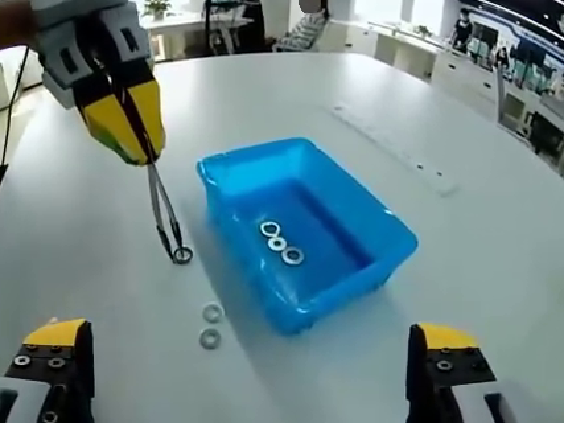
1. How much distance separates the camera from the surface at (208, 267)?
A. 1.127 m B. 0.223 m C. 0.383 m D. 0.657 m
B
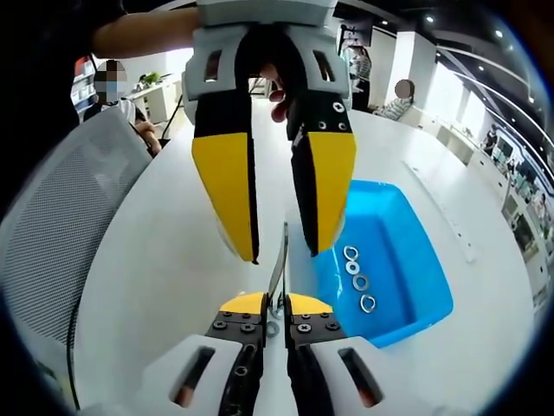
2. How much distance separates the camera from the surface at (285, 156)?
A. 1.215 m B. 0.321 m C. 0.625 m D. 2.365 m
B
